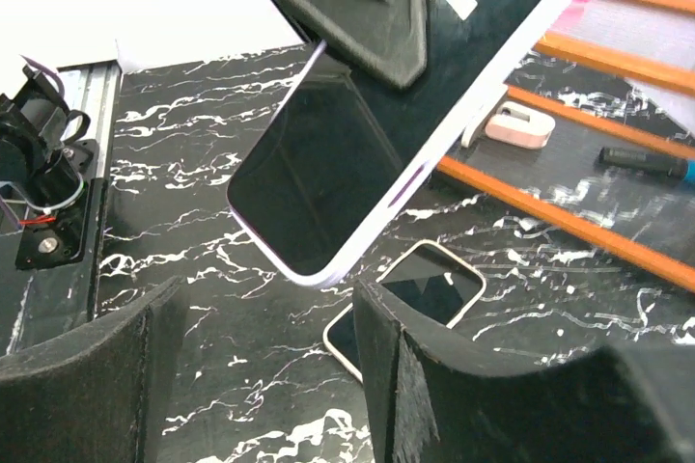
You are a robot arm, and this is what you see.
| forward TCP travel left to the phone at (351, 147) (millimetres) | 46 |
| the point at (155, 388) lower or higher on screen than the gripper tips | lower |
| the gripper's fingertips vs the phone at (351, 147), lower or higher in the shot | lower |
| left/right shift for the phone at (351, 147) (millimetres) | right: 31 |
